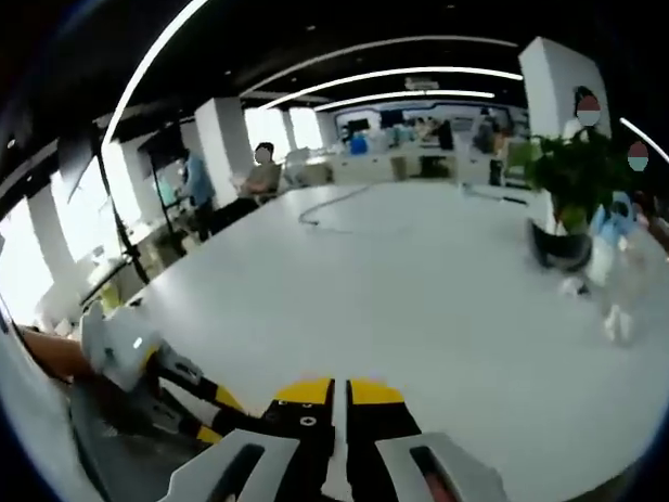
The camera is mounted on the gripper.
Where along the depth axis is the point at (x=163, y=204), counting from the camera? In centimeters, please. ~157.8 cm
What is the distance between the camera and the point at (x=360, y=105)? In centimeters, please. ~552.7 cm
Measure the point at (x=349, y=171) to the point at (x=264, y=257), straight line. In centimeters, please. ~253.8 cm
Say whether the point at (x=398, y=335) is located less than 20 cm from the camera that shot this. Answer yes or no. no
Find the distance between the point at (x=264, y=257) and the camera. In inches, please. ~23.5 in
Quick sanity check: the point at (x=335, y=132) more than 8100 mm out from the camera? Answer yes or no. no
